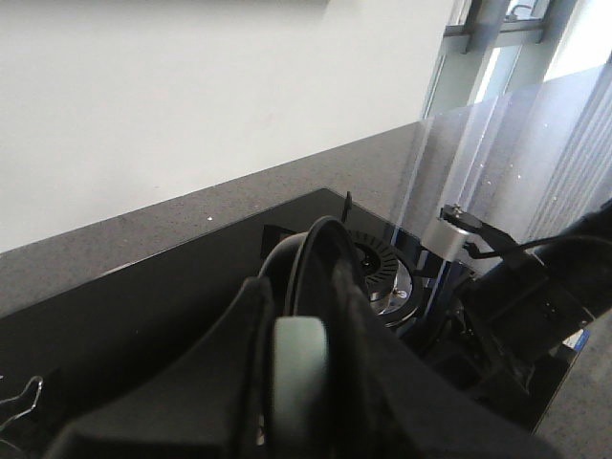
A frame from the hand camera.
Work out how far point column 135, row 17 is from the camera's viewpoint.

Its depth is about 505 mm.

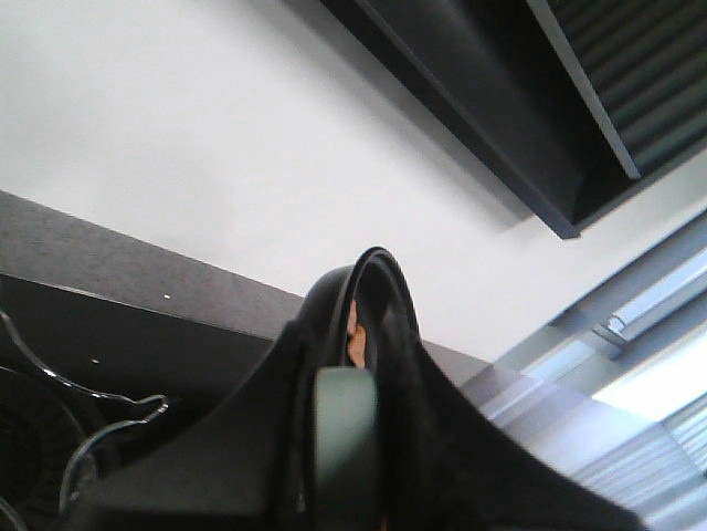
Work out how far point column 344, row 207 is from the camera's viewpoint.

Its depth is about 661 mm.

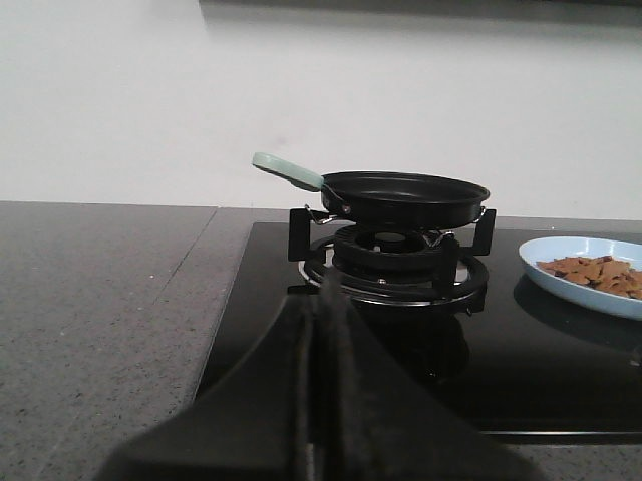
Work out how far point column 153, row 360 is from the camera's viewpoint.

Its depth is about 322 mm.

